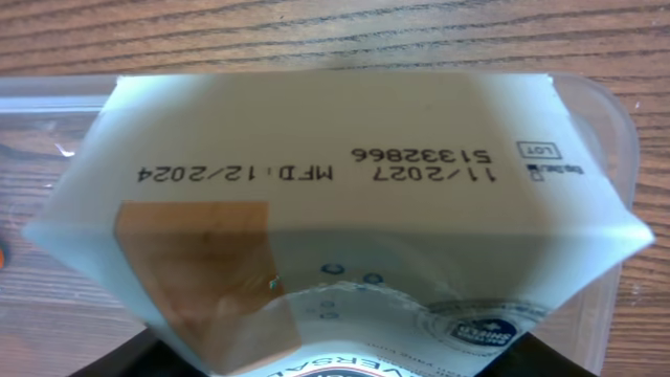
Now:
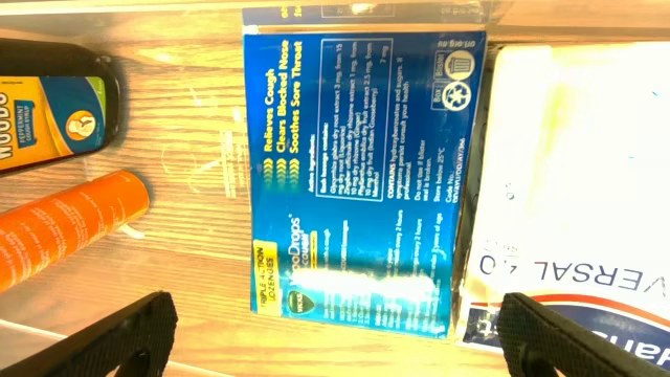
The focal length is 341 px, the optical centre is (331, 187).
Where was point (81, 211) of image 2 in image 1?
out of view
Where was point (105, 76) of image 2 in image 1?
out of view
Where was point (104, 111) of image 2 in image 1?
out of view
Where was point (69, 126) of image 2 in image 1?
out of view
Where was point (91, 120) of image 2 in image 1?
out of view
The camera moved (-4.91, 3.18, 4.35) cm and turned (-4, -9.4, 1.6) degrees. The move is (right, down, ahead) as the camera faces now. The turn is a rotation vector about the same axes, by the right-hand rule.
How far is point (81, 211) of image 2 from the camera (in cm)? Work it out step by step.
Match in image 1: out of view, so can't triangulate
Depth ≈ 15.5 cm
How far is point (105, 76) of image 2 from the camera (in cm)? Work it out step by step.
Match in image 1: out of view, so can't triangulate
Depth ≈ 16.6 cm
